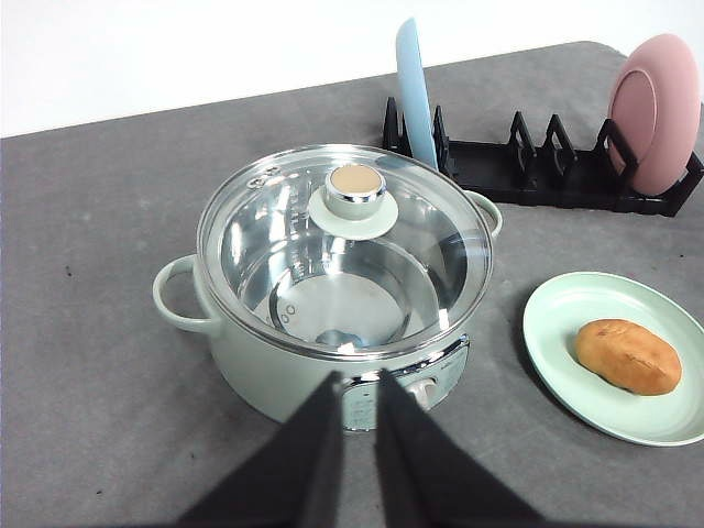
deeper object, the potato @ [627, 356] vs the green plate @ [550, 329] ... green plate
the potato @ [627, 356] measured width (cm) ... 6.4
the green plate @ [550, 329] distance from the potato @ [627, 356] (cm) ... 8.8
